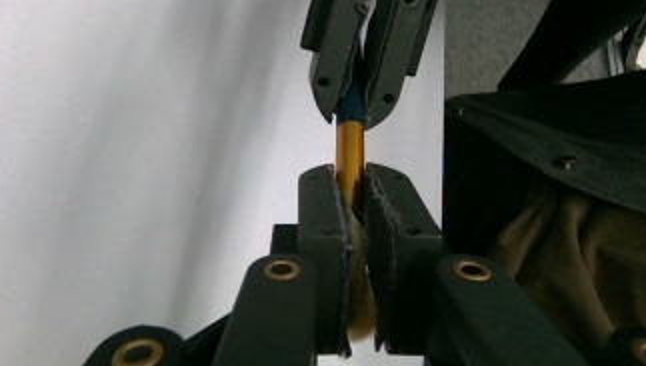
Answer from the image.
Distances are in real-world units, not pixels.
[request] What's the spatial distance between the point at (355, 169) and the point at (629, 307)?
[reply] 243 mm
[request] distance from camera to the point at (221, 35)?
[reply] 234 mm
[request] which one is more distant the point at (553, 241) or the point at (213, 115)
[reply] The point at (553, 241)
[request] Does the point at (629, 307) fall at a range of less than 410 mm from the camera? (yes/no)
[reply] Yes
[request] What distance separates the point at (221, 35) from the point at (553, 241)?
[reply] 249 mm
